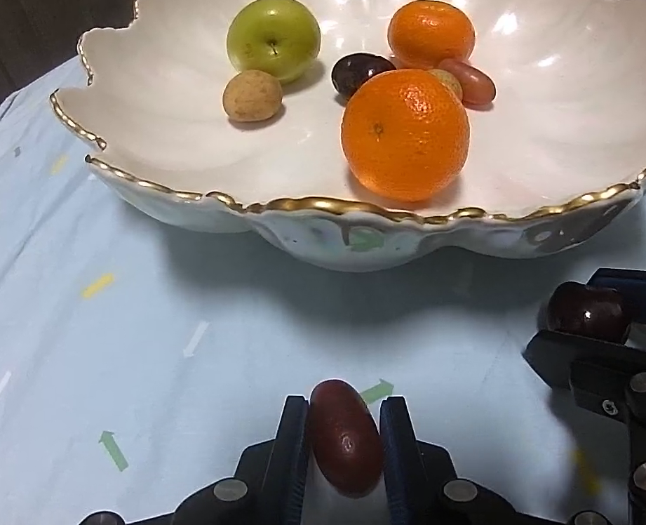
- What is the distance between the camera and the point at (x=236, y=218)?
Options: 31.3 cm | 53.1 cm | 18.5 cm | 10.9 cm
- 10.9 cm
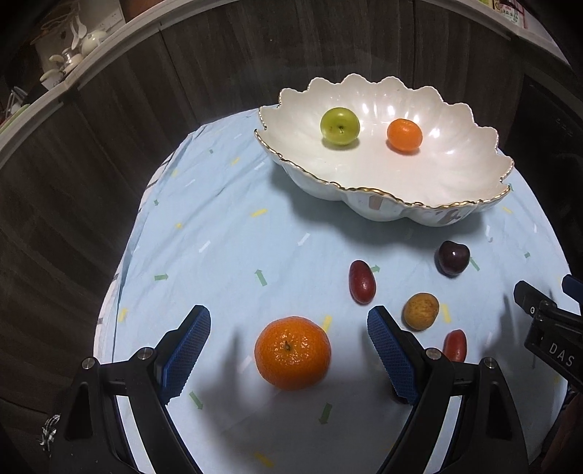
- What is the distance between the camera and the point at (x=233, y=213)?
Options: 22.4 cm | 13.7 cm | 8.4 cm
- 22.4 cm
